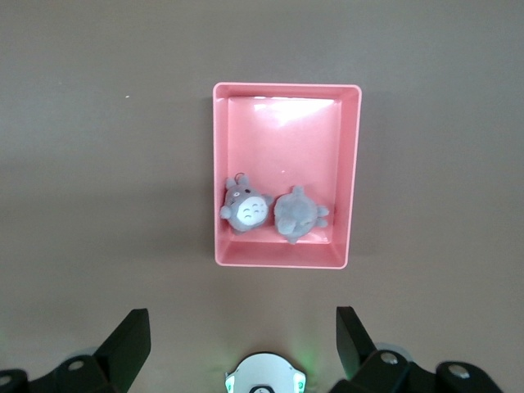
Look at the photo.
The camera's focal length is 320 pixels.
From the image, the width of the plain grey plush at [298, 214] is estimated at 0.089 m.
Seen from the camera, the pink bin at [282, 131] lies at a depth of 0.625 m.
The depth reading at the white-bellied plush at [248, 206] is 0.589 m.
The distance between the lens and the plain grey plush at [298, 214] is 0.590 m.
